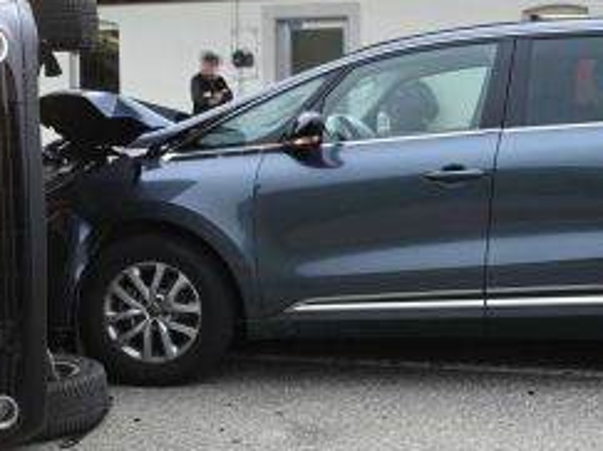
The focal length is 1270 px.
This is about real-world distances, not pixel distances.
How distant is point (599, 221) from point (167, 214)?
77.7 inches

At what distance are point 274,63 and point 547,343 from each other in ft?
34.6

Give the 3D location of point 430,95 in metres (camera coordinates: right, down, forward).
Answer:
(0.61, -0.61, 5.98)

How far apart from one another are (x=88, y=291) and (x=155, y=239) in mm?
402

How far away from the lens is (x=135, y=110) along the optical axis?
6.45 m

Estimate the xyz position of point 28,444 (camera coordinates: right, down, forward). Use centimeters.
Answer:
(-109, 88, 506)

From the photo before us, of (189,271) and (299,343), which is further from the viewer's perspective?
(299,343)

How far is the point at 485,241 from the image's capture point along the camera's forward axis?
5.77 metres

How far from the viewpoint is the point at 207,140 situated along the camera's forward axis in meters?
6.10

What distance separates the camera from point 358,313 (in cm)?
586

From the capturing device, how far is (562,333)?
5.85m

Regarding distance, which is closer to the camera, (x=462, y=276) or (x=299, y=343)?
(x=462, y=276)

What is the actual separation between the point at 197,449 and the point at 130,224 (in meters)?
1.36

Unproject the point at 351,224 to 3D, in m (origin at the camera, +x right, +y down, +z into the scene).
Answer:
(0.23, -0.01, 5.85)

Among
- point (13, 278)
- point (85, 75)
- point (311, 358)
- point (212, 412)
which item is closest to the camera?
point (13, 278)

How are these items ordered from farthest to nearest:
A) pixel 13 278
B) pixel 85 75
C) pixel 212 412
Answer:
pixel 85 75 > pixel 212 412 > pixel 13 278

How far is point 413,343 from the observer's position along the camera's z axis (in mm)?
6972

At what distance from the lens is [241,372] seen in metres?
6.35

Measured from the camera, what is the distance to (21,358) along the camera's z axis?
4.45 meters

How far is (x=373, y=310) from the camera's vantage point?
5852 mm

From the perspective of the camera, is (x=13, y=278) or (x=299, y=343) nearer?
(x=13, y=278)

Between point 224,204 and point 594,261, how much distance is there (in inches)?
67.0

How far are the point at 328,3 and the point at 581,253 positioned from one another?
11.3 m
